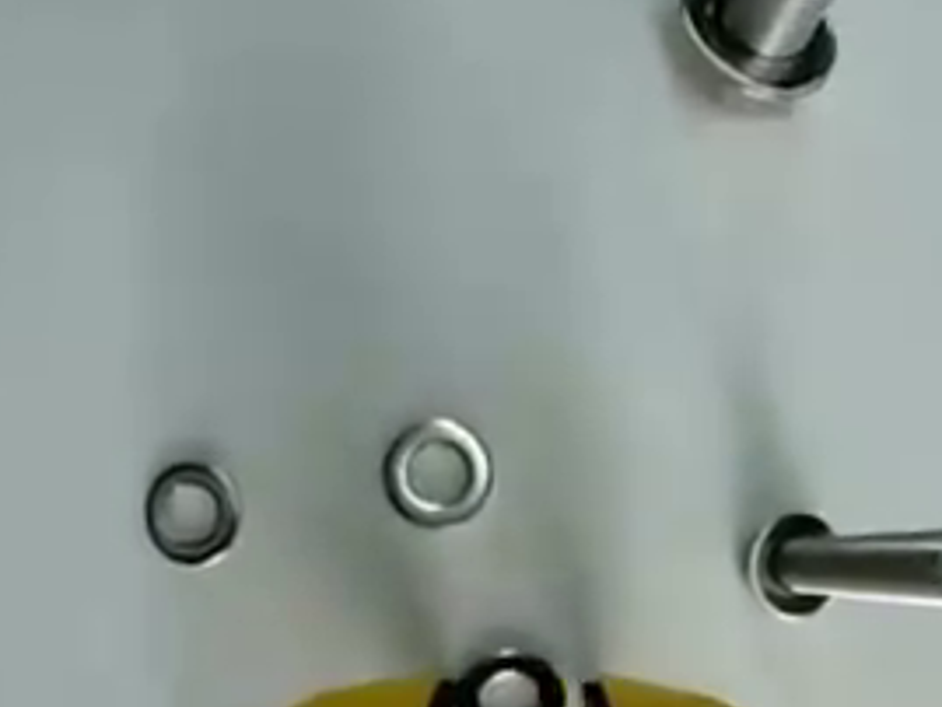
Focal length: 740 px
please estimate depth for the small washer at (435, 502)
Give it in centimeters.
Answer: 12.8 centimeters
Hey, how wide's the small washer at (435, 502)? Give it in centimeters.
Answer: 1.8 centimeters
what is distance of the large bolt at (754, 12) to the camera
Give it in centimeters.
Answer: 12.9 centimeters
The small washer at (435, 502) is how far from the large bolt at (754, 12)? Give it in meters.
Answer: 0.112 meters
